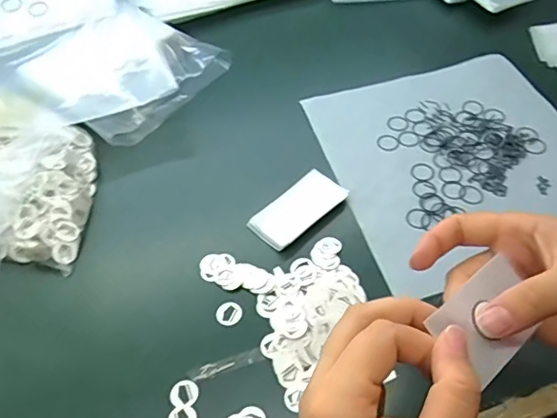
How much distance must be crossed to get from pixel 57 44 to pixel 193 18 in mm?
160

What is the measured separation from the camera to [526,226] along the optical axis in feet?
0.91

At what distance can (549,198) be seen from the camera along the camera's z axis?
1.407 ft

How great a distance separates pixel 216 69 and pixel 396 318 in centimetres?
40.0

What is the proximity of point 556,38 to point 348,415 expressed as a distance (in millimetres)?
521

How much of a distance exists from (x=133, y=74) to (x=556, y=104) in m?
0.42

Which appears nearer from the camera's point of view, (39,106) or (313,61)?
(39,106)

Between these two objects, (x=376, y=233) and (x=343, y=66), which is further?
(x=343, y=66)

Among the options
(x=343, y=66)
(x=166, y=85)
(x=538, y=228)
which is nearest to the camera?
(x=538, y=228)

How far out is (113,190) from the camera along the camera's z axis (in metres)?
0.47

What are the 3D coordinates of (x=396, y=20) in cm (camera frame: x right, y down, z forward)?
(15.1, -24.1, 64.2)

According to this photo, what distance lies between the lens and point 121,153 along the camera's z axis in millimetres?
492

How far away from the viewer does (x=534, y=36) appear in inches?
22.02

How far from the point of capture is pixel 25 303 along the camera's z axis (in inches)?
16.35

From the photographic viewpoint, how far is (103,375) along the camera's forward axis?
42.6 centimetres

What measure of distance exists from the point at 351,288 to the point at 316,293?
0.087 ft

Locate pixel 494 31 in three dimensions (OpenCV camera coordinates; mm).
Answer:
(256, -211, 589)

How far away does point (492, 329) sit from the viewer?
9.49 inches

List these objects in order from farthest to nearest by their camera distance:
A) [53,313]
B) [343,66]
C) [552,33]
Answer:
[343,66] > [552,33] > [53,313]

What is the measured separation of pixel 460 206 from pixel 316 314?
0.534 feet

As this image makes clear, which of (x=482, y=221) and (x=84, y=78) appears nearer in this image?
(x=482, y=221)

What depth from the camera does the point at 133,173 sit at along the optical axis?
1.591 ft

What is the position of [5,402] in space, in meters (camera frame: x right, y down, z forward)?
(-0.213, 0.151, 0.405)
